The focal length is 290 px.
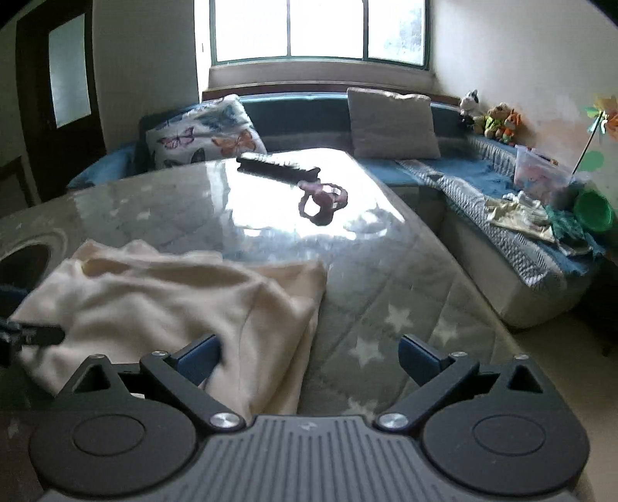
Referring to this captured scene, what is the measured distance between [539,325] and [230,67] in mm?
2684

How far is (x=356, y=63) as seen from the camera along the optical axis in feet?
6.564

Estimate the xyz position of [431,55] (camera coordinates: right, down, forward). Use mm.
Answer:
(1184, -2049, 2018)

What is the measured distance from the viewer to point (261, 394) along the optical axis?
0.135 metres

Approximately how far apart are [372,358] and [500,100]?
7.199 feet

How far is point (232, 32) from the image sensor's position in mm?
1787

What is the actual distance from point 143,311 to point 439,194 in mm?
1401

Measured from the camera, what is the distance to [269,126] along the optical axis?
1610 mm

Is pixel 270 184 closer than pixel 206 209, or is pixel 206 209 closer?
pixel 206 209

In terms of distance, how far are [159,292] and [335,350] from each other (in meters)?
0.132

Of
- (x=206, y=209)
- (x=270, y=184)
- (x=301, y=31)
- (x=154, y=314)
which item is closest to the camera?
(x=154, y=314)

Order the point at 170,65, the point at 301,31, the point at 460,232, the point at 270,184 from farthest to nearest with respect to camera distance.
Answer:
the point at 301,31 → the point at 170,65 → the point at 460,232 → the point at 270,184

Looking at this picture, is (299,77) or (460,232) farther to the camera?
(299,77)

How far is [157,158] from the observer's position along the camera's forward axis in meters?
1.297

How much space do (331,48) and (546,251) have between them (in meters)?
2.333

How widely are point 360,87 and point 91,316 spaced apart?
8.062 feet

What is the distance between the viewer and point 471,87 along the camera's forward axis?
5.468 feet

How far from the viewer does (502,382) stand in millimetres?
65

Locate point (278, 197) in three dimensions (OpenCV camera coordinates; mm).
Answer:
(-40, -93, 374)

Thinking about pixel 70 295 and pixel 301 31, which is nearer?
pixel 70 295

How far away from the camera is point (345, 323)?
0.659 ft

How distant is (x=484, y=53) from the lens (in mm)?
1376

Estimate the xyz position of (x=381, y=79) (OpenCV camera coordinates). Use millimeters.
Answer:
(641, -1671, 2099)
